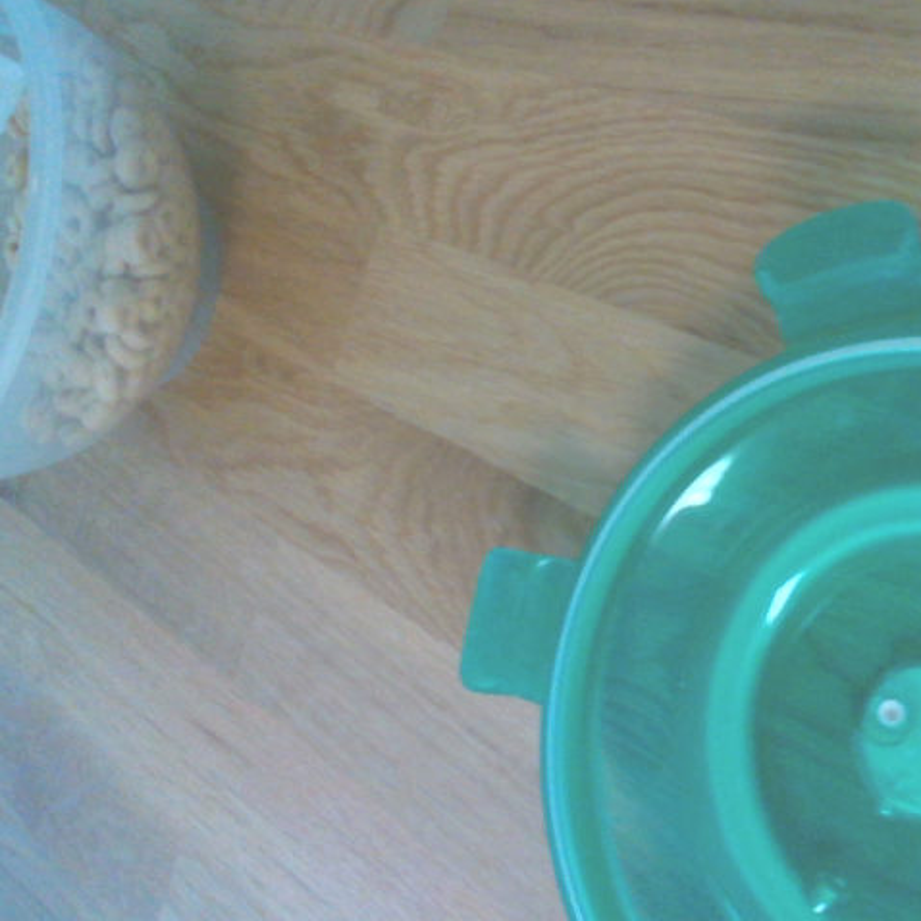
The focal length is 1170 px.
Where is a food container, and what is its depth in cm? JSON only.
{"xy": [76, 245], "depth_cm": 31.5}
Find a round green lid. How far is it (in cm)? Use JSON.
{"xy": [908, 671], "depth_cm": 23.6}
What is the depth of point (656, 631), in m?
0.266
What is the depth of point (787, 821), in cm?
24.9
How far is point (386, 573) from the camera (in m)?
0.329
